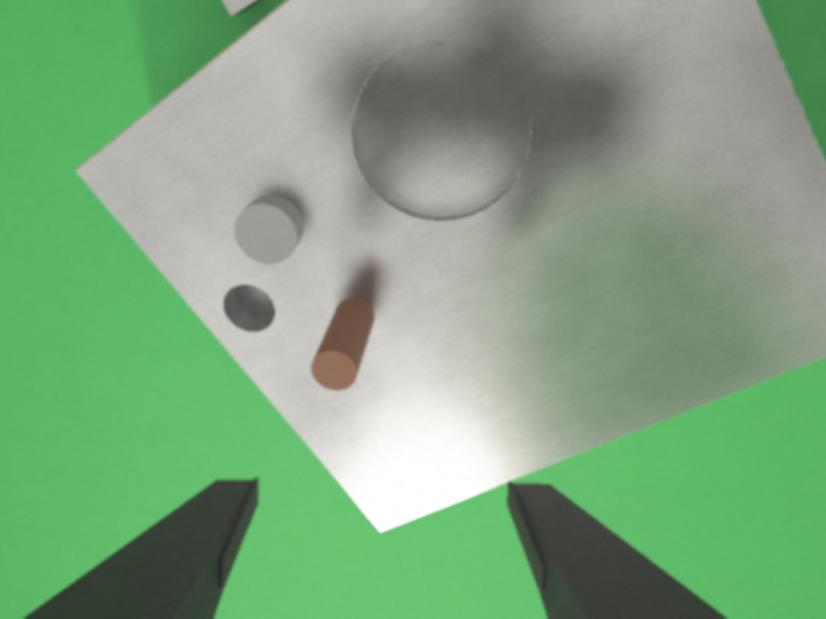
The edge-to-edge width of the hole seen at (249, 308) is 0.7 inches.
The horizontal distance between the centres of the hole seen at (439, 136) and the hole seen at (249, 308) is 3.2 inches.
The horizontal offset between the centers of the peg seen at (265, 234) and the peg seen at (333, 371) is 1.5 inches.
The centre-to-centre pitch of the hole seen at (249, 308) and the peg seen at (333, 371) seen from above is 1.4 inches.
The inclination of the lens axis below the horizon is 61°.
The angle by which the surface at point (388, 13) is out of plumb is 90°.
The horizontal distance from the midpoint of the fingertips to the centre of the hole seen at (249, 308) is 2.1 inches.
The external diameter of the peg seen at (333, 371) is 0.5 inches.
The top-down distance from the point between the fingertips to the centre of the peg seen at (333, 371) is 0.8 inches.
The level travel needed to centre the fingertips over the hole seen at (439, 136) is 2.1 inches.
